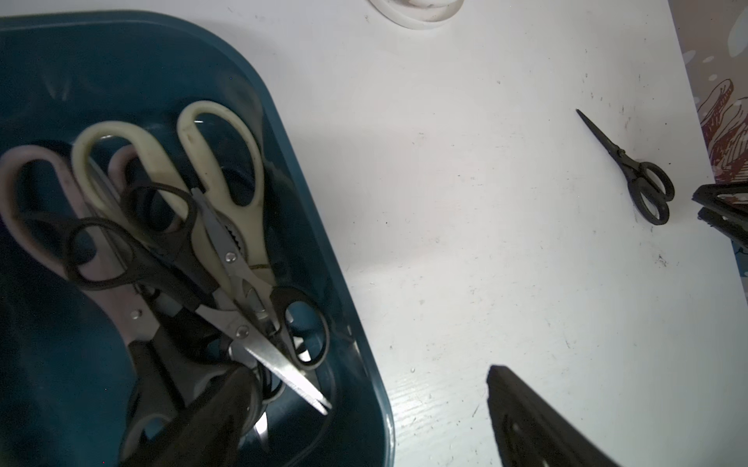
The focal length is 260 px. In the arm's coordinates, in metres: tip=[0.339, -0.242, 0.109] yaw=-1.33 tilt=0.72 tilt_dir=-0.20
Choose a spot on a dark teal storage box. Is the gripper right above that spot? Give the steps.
Dark teal storage box: at (355, 323)
Going straight down, the gripper lands at: (334, 341)
Gap right in the image ≈ 0.004 m
Gap up in the image ≈ 0.013 m
Image right, in the arm's axes = (cos(yaw), sin(yaw)) = (cos(-1.33), sin(-1.33)) = (0.238, -0.971)
Image up, in the arm's axes = (-sin(yaw), cos(yaw)) = (0.971, 0.238)
Move = gap right · image right + gap up · image up = 0.004 · (0.238, -0.971) + 0.013 · (0.971, 0.238) = (0.014, -0.001) m
Target = tip + move = (0.339, -0.242) + (0.014, -0.001) = (0.353, -0.243) m
Distance to move = √(0.014² + (-0.001)²) = 0.014 m
Lined up (within 0.02 m)? 0.014 < 0.02, so yes
